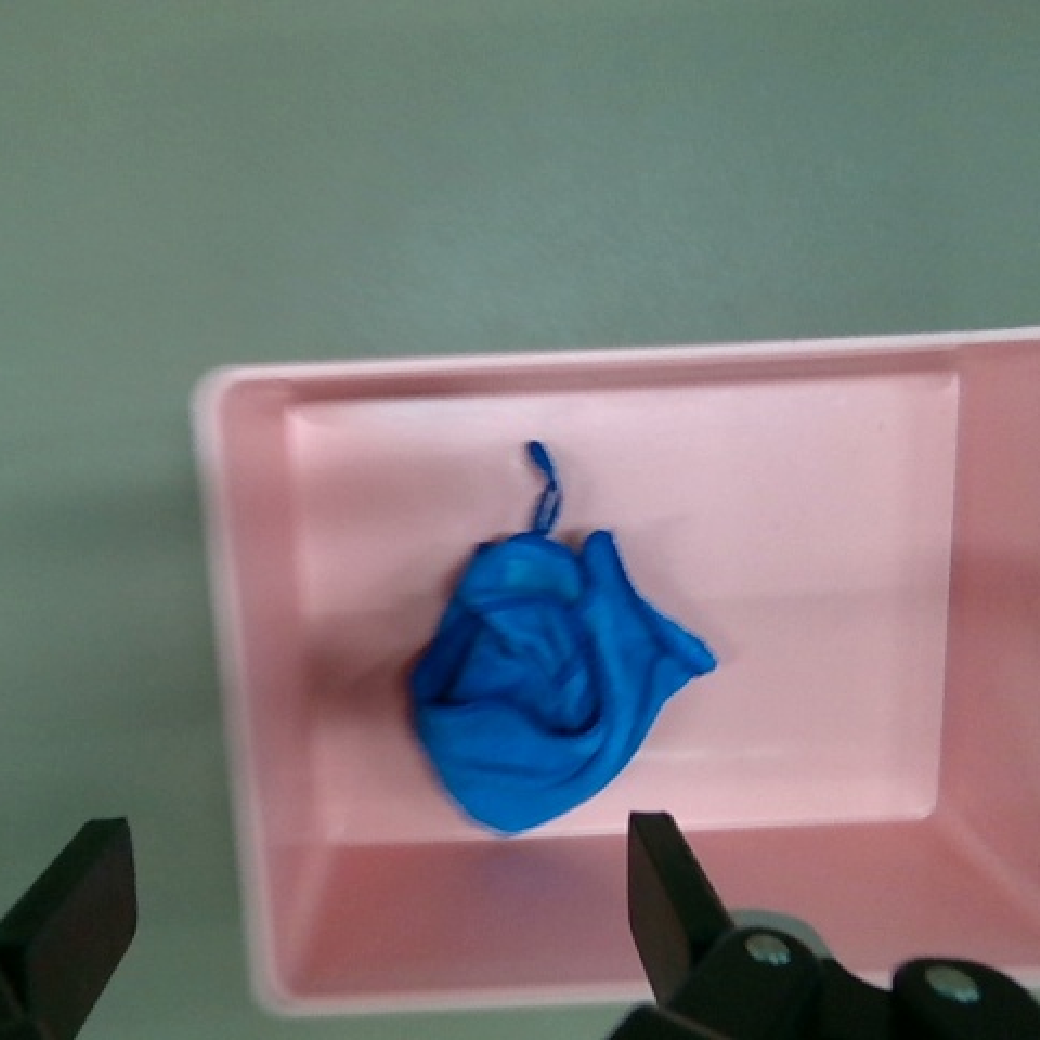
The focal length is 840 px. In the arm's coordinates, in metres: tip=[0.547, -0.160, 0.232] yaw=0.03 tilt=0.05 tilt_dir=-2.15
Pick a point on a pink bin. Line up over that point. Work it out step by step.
Pink bin: at (880, 521)
Spot straight below the gripper: (422, 576)
Offset right in the image ≈ 0.208 m
Offset up in the image ≈ 0.025 m
Image right, in the arm's axes = (cos(yaw), sin(yaw)) = (cos(0.03), sin(0.03)) = (1.000, 0.030)
Image up, in the arm's axes = (-sin(yaw), cos(yaw)) = (-0.030, 1.000)
Move = offset right · image right + offset up · image up = 0.208 · (1.000, 0.030) + 0.025 · (-0.030, 1.000) = (0.207, 0.031) m
Goal = tip + move = (0.547, -0.160) + (0.207, 0.031) = (0.754, -0.129) m
Length of the move = √(0.207² + 0.031²) = 0.209 m
Lined up to begin with (within 0.02 m)? 0.209 ≥ 0.02, so no
